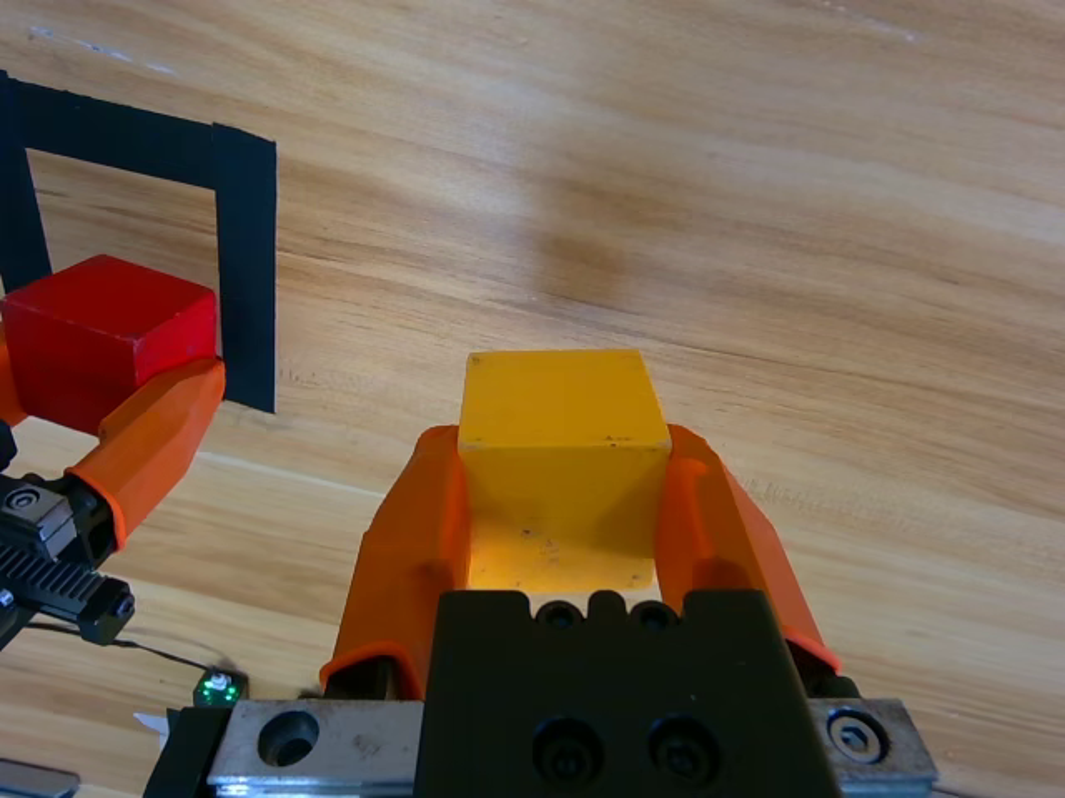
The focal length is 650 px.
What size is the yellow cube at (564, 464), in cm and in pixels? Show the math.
True size ≈ 5.4 cm
Edge pixels: (564, 351), (564, 589)
Apparent size = 589 − 351 = 238 px
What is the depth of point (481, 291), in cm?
21.7
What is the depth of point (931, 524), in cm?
24.9
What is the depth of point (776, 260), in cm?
20.1
